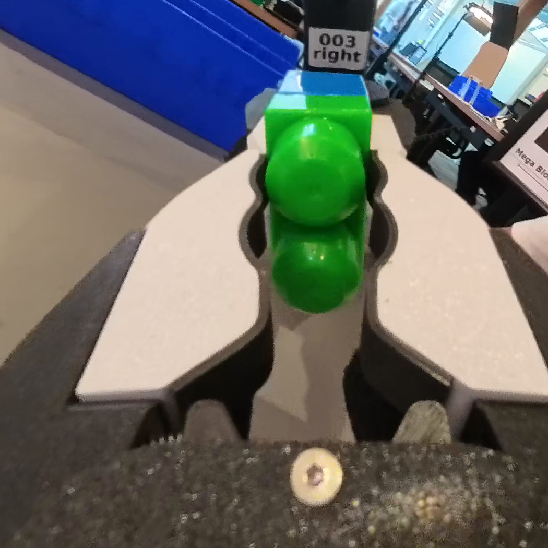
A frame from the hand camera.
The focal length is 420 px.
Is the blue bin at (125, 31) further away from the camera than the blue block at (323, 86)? yes
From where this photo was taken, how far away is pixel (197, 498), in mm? approx. 55 millimetres
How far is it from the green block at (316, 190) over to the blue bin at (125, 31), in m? approx. 0.342 metres
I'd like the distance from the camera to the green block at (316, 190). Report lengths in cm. approx. 10.7 centimetres
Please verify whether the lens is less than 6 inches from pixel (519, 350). yes
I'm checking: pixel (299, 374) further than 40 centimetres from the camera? no
